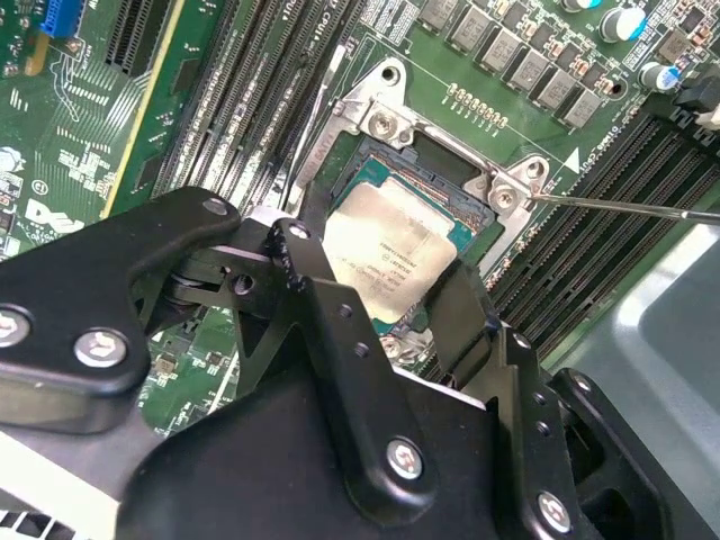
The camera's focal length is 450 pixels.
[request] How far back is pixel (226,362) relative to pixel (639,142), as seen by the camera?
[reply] 4.4 centimeters
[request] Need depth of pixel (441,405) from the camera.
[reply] 8.6 centimeters
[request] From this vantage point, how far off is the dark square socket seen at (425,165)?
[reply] 14.5 centimeters
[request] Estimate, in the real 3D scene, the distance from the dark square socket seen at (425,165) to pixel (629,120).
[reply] 6.6 centimeters
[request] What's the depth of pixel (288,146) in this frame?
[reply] 14.1 centimeters
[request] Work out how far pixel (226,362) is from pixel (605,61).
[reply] 17.1 centimeters
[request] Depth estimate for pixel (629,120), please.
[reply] 14.0 centimeters
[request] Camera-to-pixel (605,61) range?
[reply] 13.1 centimeters
